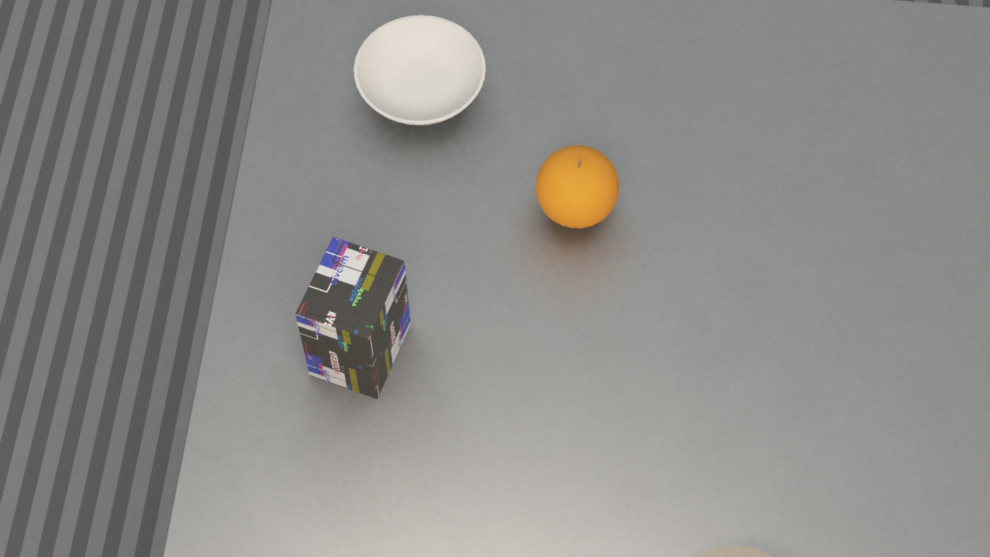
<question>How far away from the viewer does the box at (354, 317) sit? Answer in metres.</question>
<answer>1.35 m.</answer>
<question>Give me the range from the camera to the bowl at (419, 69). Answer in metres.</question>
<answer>1.60 m.</answer>
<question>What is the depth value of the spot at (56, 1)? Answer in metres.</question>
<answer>2.44 m.</answer>
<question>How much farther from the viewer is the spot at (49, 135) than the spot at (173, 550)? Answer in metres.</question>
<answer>0.95 m.</answer>
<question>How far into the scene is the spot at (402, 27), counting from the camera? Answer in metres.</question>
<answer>1.60 m.</answer>
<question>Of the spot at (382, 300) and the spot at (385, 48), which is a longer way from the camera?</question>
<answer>The spot at (385, 48).</answer>
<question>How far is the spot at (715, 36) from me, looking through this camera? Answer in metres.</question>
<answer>1.63 m.</answer>
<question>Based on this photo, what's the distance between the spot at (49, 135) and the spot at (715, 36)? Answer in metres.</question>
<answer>1.09 m.</answer>
